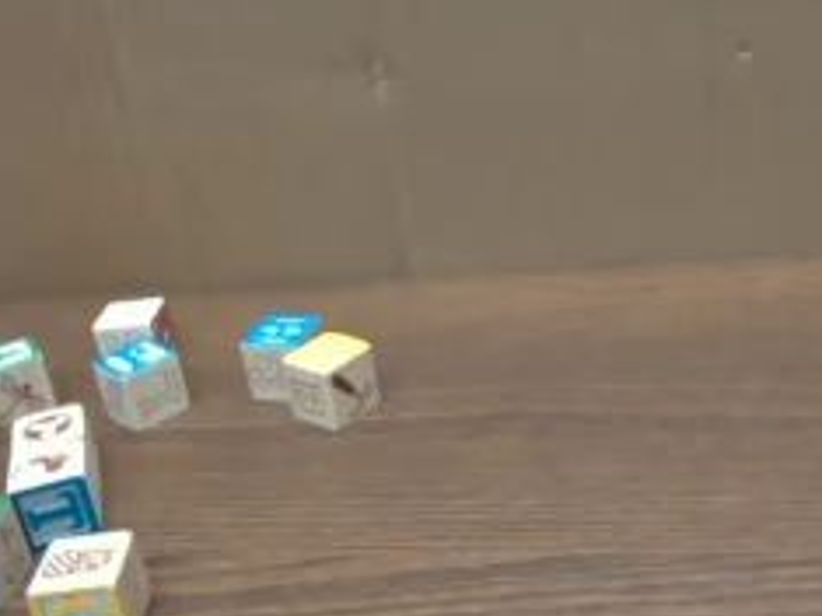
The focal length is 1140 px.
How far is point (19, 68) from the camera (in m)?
0.642
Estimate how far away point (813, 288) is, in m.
0.580
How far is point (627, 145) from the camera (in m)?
0.602
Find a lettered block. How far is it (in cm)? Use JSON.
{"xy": [138, 372], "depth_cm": 52.2}
